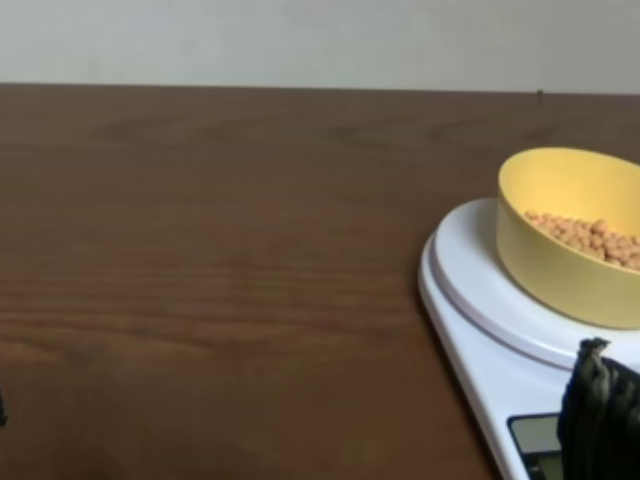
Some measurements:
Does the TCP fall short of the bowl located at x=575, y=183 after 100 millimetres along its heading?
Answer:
yep
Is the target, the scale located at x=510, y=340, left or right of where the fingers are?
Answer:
right
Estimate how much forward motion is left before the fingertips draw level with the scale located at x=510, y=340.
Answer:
about 0.163 metres
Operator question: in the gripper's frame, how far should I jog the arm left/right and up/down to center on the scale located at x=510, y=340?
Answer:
0.112 metres right, then 0.133 metres down
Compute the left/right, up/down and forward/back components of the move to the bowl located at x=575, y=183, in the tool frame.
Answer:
0.177 metres right, then 0.094 metres down, then 0.258 metres forward
